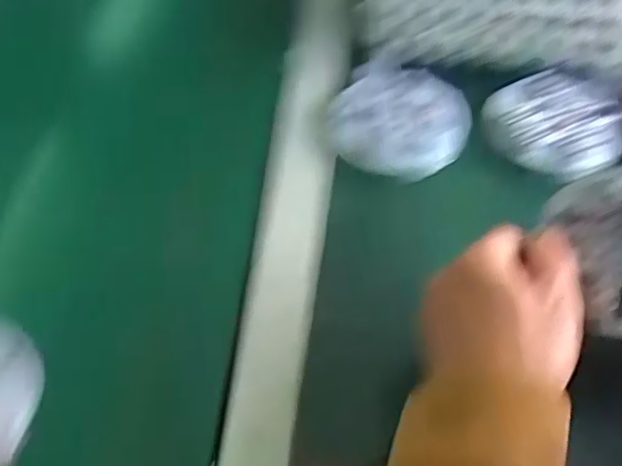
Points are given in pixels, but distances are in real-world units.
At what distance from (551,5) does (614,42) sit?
0.226 feet

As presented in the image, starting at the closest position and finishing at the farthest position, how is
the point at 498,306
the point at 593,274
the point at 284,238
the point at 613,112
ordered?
the point at 498,306
the point at 593,274
the point at 284,238
the point at 613,112

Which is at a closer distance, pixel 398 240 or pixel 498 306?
pixel 498 306

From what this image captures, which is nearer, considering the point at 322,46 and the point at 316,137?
the point at 316,137

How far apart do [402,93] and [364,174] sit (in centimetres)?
9.1

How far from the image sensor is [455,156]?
0.544 m

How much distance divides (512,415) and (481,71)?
379 mm

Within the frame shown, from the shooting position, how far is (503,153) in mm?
543

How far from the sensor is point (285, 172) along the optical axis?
52.8cm

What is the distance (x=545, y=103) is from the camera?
56.4cm

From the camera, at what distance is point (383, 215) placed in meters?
0.522

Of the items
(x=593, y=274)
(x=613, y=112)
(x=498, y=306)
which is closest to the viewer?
(x=498, y=306)

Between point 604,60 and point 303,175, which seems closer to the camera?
point 303,175

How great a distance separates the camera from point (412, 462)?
0.322 m

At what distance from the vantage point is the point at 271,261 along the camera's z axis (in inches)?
19.48

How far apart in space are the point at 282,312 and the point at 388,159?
154mm

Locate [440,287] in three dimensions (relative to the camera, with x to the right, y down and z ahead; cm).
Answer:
(7.2, 3.0, 37.5)

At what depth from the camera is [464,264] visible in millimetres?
381

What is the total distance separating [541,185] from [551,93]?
90 mm

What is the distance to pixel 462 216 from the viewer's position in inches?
21.02

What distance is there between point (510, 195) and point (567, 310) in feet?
0.640

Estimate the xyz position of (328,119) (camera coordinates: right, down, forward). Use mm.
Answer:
(14, -94, 554)

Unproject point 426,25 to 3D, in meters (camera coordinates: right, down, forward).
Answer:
(0.101, -0.182, 0.588)
